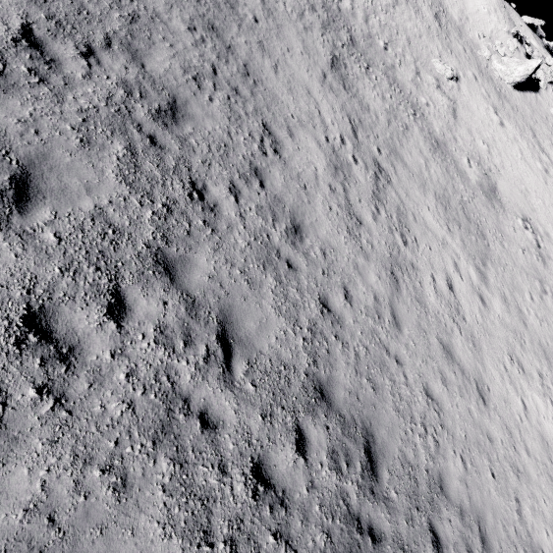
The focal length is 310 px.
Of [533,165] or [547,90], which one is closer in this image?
[533,165]

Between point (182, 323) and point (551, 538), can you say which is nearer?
point (182, 323)

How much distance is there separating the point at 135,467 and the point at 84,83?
284 inches

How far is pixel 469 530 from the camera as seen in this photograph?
24.5 feet

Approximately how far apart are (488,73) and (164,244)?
3281 cm

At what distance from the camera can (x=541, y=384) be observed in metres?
12.2

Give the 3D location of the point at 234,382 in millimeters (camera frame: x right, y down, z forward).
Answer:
(-767, 1932, 5638)

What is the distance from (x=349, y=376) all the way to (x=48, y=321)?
19.8 feet

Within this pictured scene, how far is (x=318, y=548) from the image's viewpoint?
5.19 meters

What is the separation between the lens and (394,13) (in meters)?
21.4

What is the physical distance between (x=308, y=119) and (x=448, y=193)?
8.31 meters

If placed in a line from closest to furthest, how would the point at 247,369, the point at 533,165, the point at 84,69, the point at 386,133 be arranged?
the point at 247,369
the point at 84,69
the point at 386,133
the point at 533,165

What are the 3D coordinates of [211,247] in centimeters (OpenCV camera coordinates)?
(-137, -61, 665)

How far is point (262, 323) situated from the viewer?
21.6 ft

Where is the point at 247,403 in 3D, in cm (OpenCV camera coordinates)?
(-53, 230, 561)

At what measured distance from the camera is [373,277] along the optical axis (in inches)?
385

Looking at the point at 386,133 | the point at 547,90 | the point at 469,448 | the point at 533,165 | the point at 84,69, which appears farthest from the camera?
the point at 547,90

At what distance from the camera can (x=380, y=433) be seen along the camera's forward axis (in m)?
7.21

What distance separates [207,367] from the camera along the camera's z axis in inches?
215

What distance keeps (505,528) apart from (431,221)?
34.7 ft

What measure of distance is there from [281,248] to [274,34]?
10152 millimetres

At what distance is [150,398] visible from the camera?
15.5 feet

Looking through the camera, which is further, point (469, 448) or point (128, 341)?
point (469, 448)
